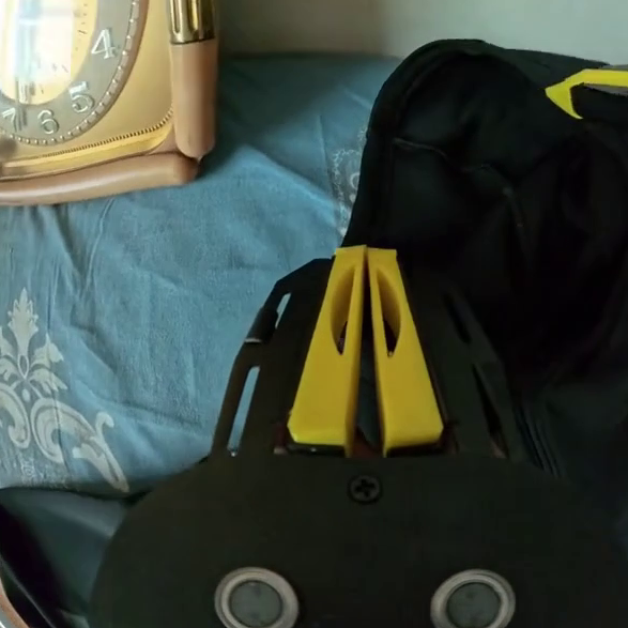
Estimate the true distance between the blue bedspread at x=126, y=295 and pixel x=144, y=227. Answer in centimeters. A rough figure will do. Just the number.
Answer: 7
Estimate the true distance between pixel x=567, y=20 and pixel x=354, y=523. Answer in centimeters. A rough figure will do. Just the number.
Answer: 59
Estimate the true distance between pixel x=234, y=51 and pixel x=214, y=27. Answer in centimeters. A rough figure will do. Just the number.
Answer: 27
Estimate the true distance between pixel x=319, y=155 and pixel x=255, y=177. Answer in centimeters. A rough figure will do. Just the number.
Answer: 7
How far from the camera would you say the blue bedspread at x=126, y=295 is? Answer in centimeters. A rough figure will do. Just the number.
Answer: 28
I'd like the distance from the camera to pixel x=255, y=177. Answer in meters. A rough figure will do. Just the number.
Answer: 0.30
